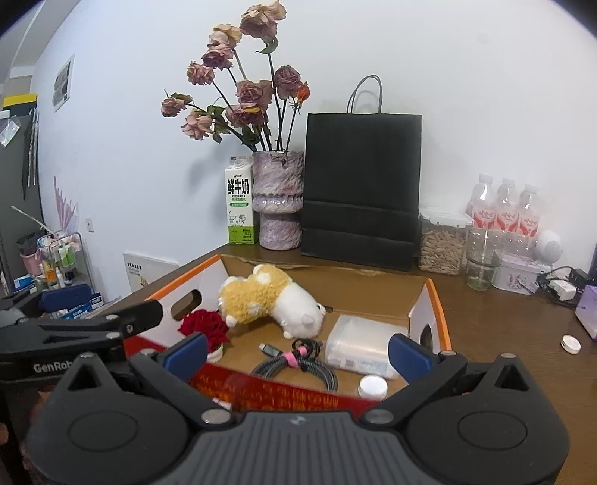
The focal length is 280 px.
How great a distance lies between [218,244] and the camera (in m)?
0.917

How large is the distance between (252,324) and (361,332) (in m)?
0.161

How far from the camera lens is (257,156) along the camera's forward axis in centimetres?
61.3

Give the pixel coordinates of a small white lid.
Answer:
[373, 386]

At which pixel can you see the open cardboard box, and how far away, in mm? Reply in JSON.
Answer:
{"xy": [435, 299], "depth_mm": 304}

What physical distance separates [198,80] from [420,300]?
646 mm

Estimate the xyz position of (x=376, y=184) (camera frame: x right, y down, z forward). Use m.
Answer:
(0.159, -0.174, 0.539)

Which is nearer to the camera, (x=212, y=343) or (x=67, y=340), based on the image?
(x=67, y=340)

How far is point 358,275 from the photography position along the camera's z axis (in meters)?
0.390

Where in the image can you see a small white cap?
(571, 343)

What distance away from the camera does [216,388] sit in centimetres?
22.5

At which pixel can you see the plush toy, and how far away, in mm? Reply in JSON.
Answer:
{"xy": [272, 299], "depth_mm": 357}

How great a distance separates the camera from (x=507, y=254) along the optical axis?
475 mm

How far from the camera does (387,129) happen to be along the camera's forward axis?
48.7cm

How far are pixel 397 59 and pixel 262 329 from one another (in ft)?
2.180

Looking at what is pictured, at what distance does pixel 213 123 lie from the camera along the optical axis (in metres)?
0.571

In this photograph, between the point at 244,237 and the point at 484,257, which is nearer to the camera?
the point at 484,257

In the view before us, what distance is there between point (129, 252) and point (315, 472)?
1406 mm

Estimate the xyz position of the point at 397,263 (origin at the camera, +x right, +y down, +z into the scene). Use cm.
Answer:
(21.0, -1.2, 57.1)

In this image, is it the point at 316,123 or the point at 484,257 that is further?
the point at 316,123

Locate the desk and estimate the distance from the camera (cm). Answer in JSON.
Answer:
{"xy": [522, 336], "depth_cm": 32.4}

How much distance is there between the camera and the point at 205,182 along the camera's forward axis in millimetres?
849
